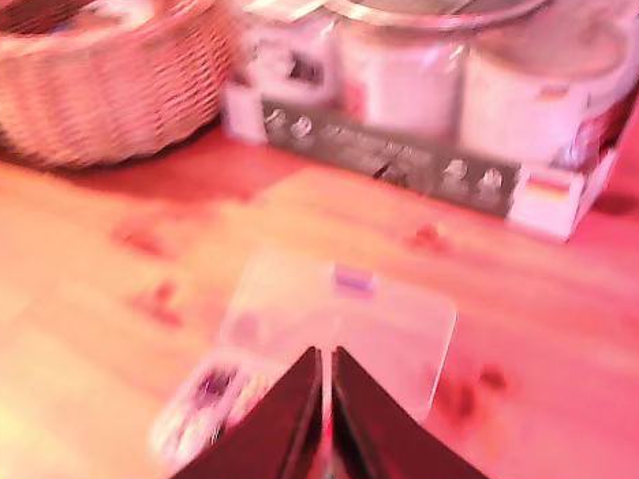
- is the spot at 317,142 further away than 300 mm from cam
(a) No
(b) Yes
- b
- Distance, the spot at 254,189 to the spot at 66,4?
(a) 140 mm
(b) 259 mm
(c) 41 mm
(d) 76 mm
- b
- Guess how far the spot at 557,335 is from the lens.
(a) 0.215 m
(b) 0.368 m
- b
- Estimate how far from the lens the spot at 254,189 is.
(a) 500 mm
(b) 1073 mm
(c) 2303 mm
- a
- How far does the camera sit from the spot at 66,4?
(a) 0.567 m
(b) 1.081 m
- a
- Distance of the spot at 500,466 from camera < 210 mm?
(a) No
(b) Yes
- a
